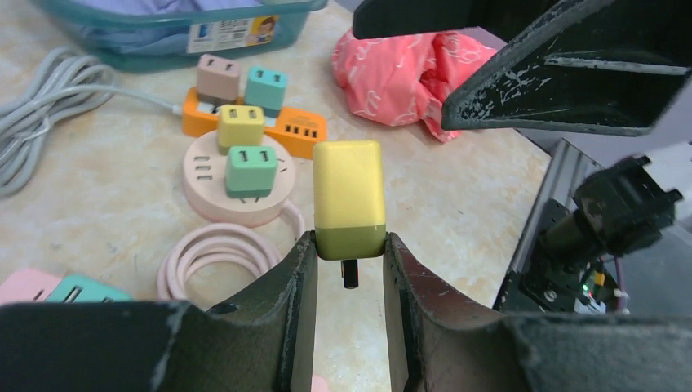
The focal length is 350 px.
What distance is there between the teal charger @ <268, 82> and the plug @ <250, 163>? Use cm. 11.5 cm.
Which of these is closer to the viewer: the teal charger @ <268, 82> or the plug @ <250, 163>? The plug.
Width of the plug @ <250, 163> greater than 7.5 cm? No.
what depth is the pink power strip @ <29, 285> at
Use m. 0.232 m.
